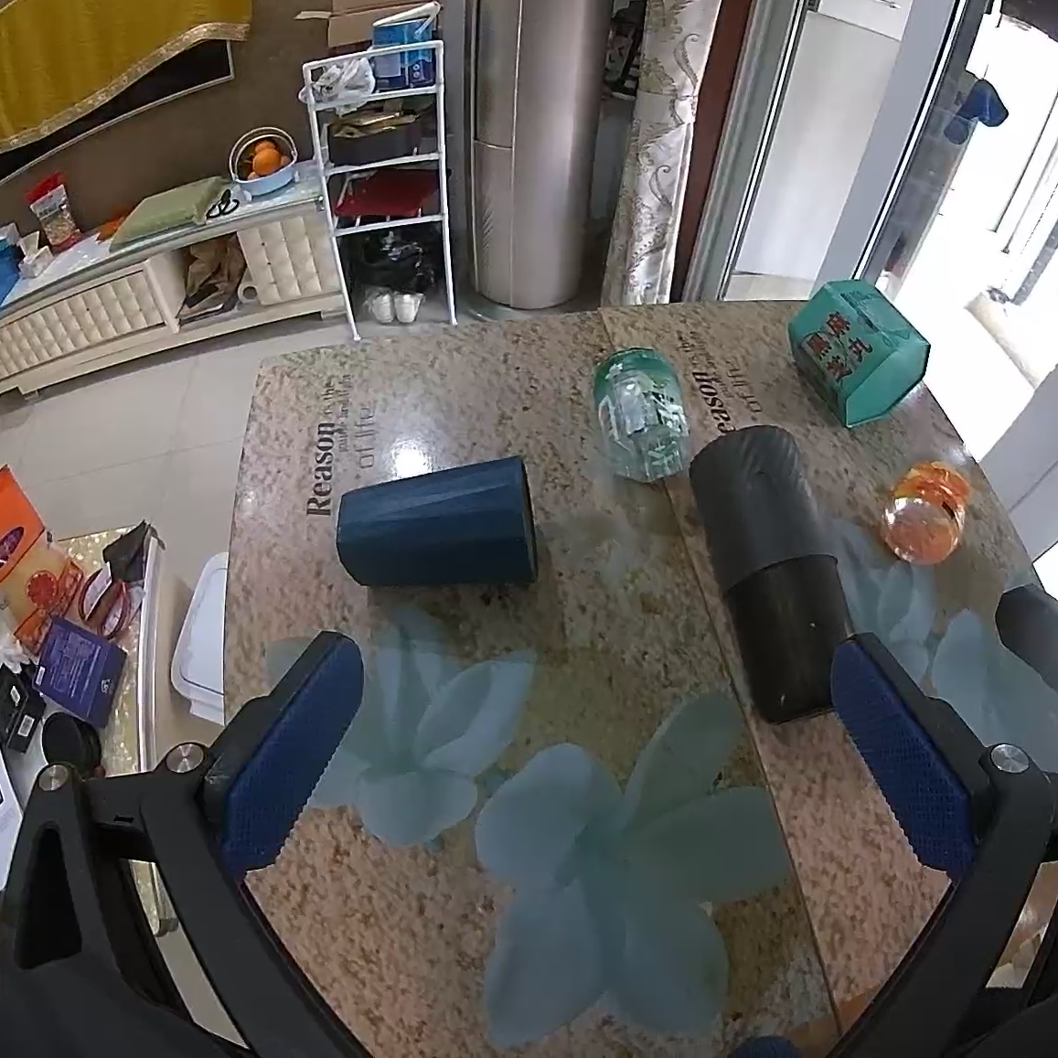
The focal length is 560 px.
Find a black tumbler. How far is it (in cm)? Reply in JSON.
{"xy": [772, 561], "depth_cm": 29.5}
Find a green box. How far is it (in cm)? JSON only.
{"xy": [863, 358], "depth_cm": 39.3}
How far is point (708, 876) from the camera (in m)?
0.250
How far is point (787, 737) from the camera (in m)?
0.301
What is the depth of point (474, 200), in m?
1.332
